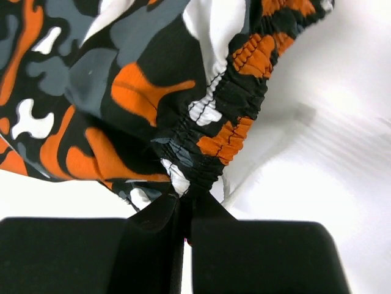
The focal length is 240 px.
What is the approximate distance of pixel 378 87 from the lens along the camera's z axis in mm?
134

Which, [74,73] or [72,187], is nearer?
[74,73]

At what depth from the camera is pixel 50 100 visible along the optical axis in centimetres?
14.2

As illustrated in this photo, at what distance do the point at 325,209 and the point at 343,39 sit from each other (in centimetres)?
11.4

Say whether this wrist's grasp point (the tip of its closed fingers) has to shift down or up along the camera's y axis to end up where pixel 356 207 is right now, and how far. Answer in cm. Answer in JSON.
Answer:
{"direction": "down", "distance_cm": 2.4}

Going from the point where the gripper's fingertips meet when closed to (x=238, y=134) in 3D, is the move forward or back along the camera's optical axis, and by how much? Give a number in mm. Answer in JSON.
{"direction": "back", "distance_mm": 44}

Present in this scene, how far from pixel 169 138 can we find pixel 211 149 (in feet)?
0.062

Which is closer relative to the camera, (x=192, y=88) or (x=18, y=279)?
(x=18, y=279)

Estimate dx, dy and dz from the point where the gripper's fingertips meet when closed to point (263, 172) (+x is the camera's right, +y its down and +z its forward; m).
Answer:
(0.051, 0.001, 0.025)

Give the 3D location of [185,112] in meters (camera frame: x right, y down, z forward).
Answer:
(-0.006, -0.013, 0.100)

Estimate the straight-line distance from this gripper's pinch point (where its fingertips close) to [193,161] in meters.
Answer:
0.045

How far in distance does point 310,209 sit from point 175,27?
15.6cm

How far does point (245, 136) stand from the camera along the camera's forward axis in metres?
0.107

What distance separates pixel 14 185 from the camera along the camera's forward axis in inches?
10.16

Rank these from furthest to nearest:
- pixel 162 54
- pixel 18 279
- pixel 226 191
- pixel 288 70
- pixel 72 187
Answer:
1. pixel 72 187
2. pixel 226 191
3. pixel 288 70
4. pixel 162 54
5. pixel 18 279

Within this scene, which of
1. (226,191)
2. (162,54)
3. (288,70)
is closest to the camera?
(162,54)

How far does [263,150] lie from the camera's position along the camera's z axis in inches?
6.60

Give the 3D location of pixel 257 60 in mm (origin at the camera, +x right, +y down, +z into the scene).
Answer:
(23, -34, 95)

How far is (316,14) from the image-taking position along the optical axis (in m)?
0.103

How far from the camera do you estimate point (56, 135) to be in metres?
0.128

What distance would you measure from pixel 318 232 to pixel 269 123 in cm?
13.2

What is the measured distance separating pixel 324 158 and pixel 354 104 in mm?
38

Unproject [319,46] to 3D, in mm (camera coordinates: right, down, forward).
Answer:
(67, -56, 134)

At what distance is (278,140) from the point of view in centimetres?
16.2

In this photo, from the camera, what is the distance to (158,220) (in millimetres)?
76

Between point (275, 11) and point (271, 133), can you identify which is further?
point (271, 133)

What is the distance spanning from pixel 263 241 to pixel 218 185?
15.2 cm
